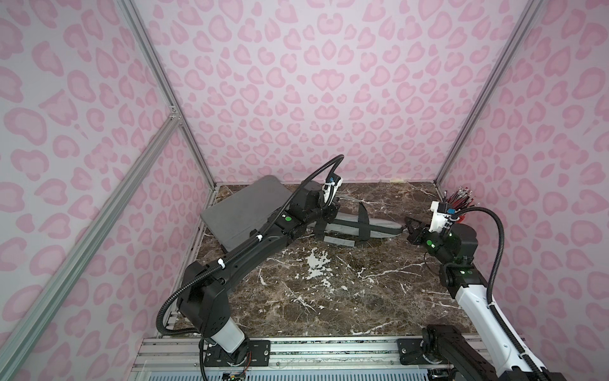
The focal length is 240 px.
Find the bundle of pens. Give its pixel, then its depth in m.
(459, 196), 0.933 m
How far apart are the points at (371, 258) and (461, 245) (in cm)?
42.5
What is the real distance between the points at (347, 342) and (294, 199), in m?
0.525
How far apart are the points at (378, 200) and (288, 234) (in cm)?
71.2
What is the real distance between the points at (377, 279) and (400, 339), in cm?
20.7
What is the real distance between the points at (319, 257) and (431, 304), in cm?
43.8
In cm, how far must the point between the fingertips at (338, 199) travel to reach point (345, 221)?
8.0
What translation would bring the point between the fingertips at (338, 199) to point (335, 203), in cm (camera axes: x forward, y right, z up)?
-9.4, -1.8, -1.3
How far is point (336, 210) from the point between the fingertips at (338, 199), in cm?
11.1
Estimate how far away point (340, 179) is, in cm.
68.7
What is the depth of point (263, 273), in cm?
93.0
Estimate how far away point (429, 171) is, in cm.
123.4
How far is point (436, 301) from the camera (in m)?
0.856
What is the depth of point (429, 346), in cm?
67.6
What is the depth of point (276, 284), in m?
0.903
